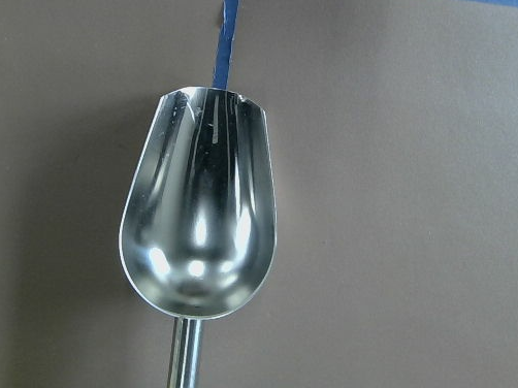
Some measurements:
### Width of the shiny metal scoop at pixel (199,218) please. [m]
About 0.097 m.

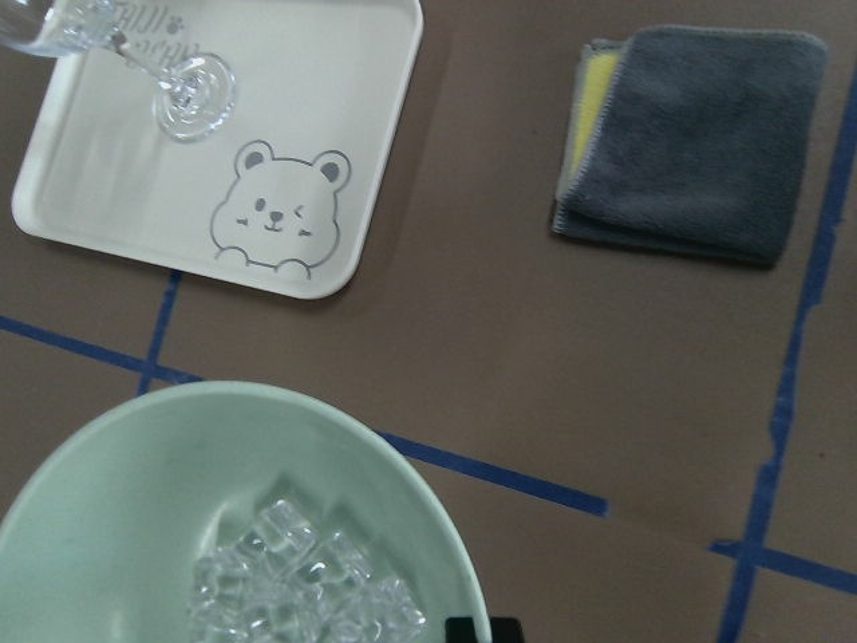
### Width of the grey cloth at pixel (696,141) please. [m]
About 0.126 m.

